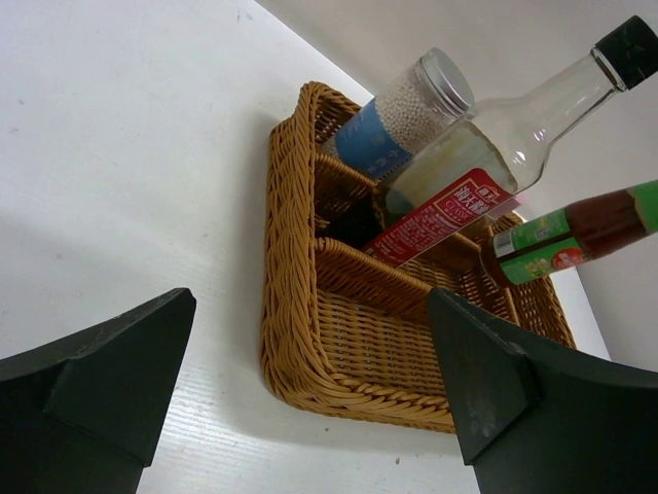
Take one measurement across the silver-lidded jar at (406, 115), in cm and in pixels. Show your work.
True span: about 11.5 cm
Edge pixels: (349, 165), (458, 71)
Span in the image = sqrt((458 - 349)^2 + (165 - 71)^2) = 144 px
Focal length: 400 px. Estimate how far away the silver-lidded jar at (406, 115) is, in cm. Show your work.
Depth = focal length * true span / span in the image = 400 * 11.5 / 144 = 31.9 cm
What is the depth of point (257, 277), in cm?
30.4
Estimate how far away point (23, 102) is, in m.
0.252
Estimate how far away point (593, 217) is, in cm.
30.8
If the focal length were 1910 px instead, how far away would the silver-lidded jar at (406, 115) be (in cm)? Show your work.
Depth = focal length * true span / span in the image = 1910 * 11.5 / 144 = 152.5 cm
